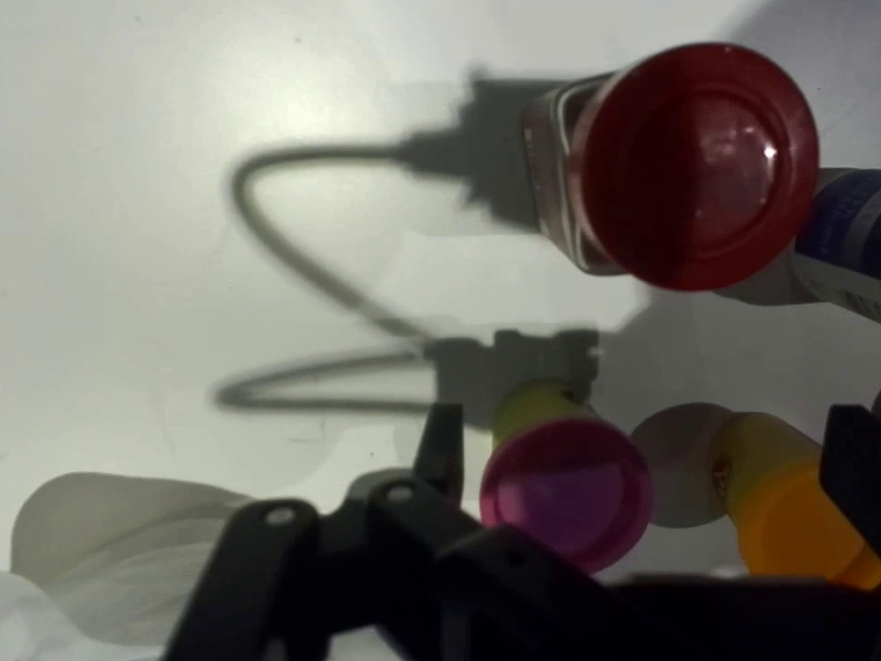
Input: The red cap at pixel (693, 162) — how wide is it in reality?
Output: 44mm, roughly.
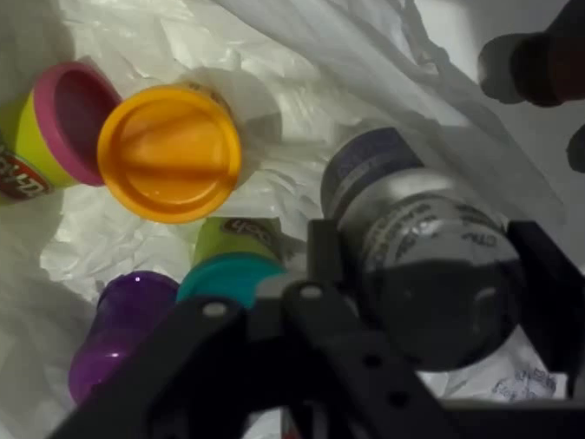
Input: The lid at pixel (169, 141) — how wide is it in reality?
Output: 50mm, roughly.
